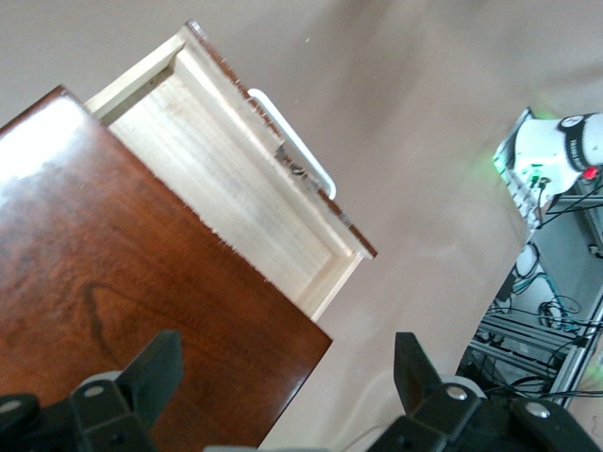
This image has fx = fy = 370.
### Say the depth of point (118,356).
Approx. 29.7 centimeters

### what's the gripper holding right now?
nothing

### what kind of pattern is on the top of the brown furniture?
it has a dark, streaky wood grain under a glossy finish.

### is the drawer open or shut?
open

### At what distance from the camera does point (476,210) appear?
Approx. 84.1 centimeters

### For this image, determine the depth of the spot at (104,282).
Approx. 28.9 centimeters

### Is the drawer at (226,179) in excess of 70 centimeters from the lens? Answer yes or no.
No

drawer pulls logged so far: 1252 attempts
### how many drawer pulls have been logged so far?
1252 attempts have been logged so far.

